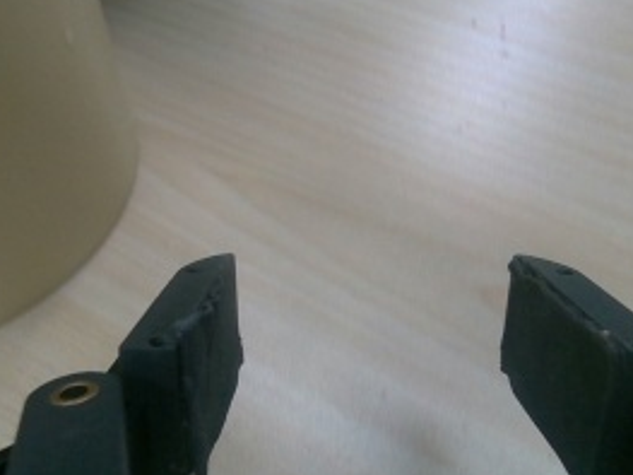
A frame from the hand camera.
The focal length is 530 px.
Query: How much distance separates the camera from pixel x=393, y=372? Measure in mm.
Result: 158 millimeters
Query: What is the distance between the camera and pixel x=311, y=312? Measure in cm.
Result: 16.6 centimeters
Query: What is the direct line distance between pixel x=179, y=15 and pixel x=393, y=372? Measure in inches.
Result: 7.6 inches
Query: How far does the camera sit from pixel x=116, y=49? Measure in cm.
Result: 23.5 centimeters
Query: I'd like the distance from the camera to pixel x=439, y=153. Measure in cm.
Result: 20.5 centimeters
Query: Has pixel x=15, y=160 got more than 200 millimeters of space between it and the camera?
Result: no
